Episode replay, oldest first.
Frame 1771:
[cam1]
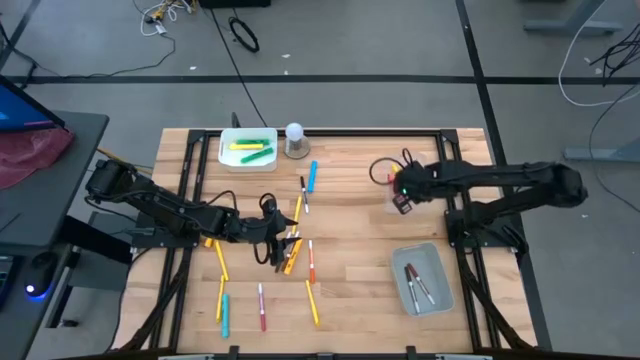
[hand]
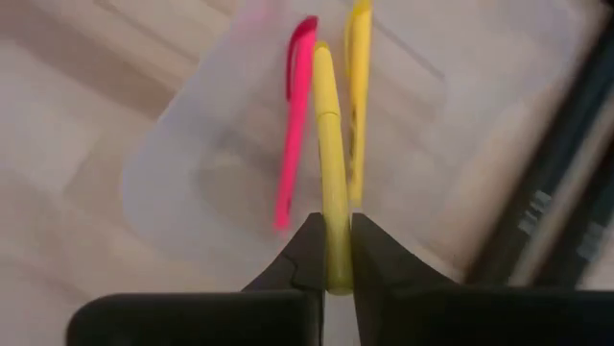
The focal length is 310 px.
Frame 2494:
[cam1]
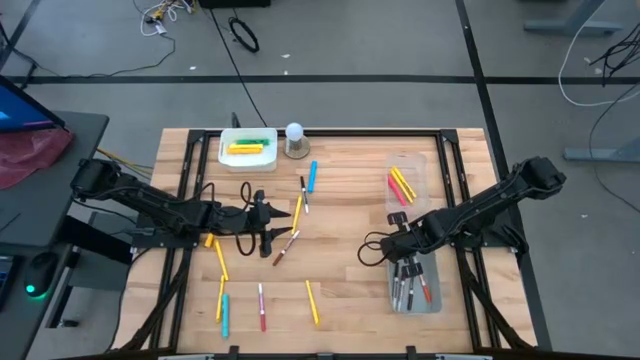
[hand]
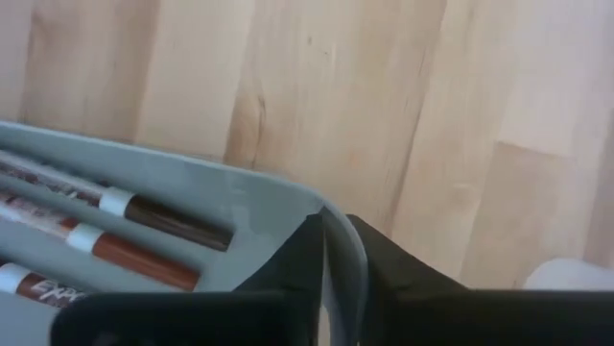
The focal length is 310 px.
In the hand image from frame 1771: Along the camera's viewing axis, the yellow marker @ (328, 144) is 0.110 m out.
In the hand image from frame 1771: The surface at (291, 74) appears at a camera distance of 0.216 m.
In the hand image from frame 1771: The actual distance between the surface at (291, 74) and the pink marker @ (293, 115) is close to 0.033 m.
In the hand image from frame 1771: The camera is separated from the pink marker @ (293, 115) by 0.205 m.
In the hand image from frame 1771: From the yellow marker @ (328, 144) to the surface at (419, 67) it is 0.162 m.
